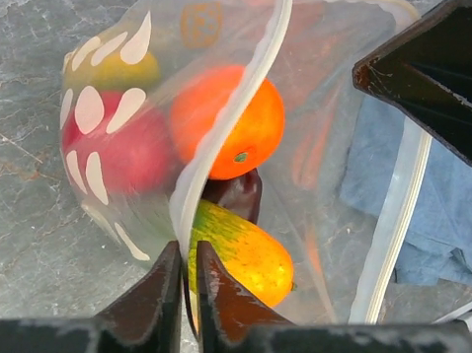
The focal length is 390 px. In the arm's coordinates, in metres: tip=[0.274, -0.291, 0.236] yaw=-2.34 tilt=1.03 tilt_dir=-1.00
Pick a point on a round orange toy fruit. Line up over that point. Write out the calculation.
Round orange toy fruit: pixel (255, 136)
Spot straight below the gripper: (105, 245)
Error right in the picture ~ 0.065 m
Error up in the picture ~ 0.065 m
Picture right, in the arm's axes = (cos(yaw), sin(yaw)) = (cos(-2.34), sin(-2.34)) = (-0.696, -0.718)
Picture up, in the arm's axes = (-sin(yaw), cos(yaw)) = (0.718, -0.696)
Move = error right * picture right + error up * picture up = 0.065 * (-0.696, -0.718) + 0.065 * (0.718, -0.696) = (0.001, -0.092) m
Goal = tip + move = (0.274, -0.291) + (0.001, -0.092) = (0.275, -0.383) m
Length of the move = sqrt(0.001**2 + (-0.092)**2) = 0.092 m
Already lined up (within 0.02 m)? 0.092 >= 0.02, so no
